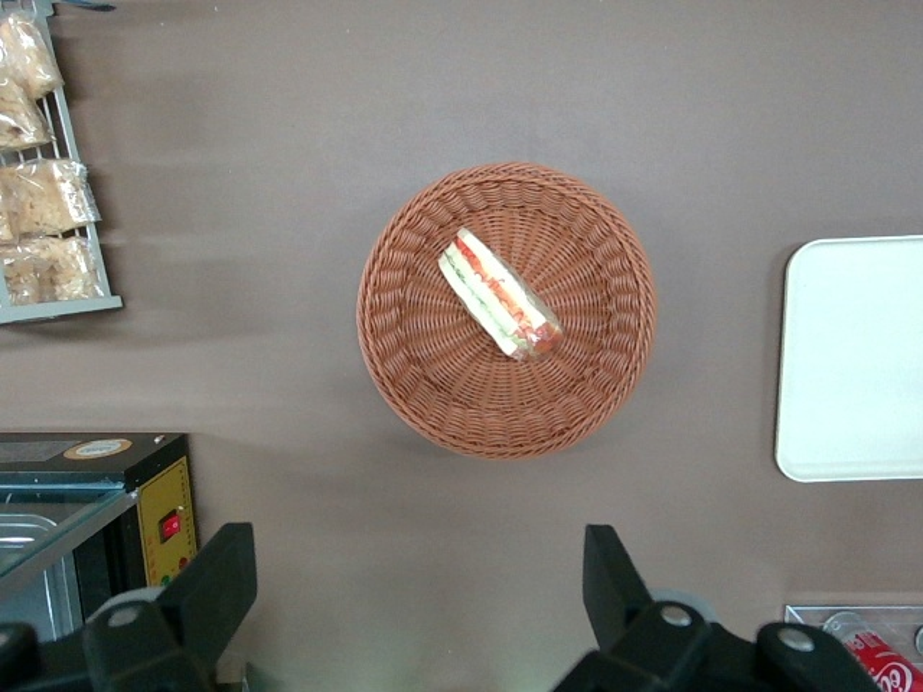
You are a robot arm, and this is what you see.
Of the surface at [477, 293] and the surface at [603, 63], the surface at [603, 63] is lower.
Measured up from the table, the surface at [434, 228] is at 2.0 centimeters.
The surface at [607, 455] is 0.0 centimeters above the table.
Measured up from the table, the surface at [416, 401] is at 4.1 centimeters.
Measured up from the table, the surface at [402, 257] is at 3.1 centimeters.
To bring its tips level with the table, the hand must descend 45.5 centimeters.
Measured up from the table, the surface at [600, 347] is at 1.8 centimeters.
